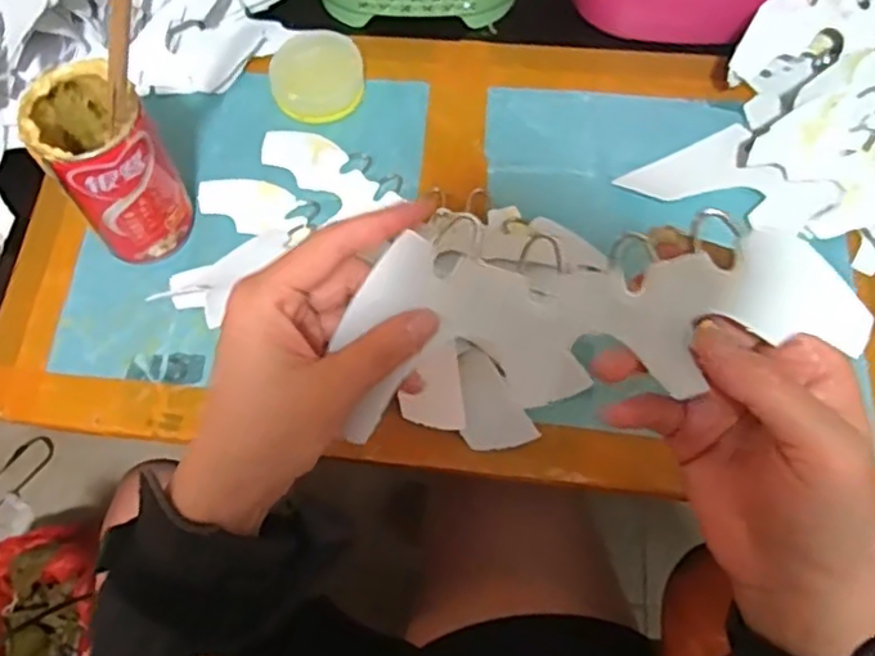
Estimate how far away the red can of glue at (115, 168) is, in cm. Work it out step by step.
Edge pixels: (41, 76), (181, 245)
Actual size: about 13.5 cm
Size in the image = sqrt((181 - 41)^2 + (245 - 76)^2) = 219 px
Focal length: about 740 px
Depth = focal length * actual size / size in the image = 740 * 13.5 / 219 = 45.6 cm
